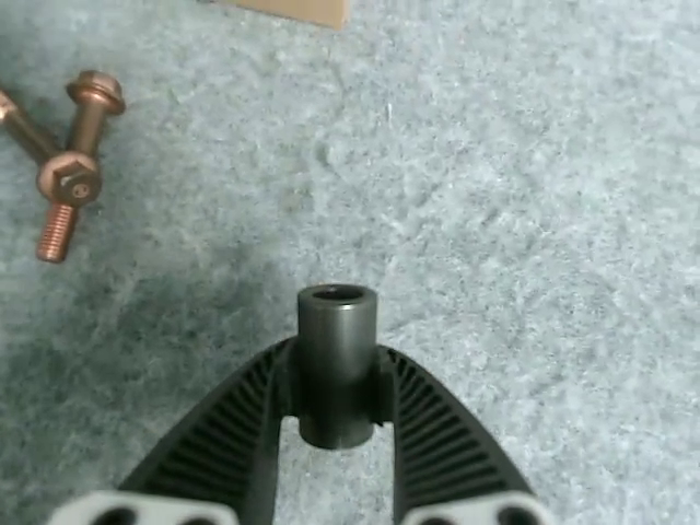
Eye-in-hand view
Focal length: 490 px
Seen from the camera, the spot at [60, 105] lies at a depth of 19.6 cm.
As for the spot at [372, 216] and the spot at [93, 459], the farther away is the spot at [372, 216].
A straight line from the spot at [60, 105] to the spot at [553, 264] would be 20.7 cm long.
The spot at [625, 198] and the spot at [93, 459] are 22.7 cm apart.
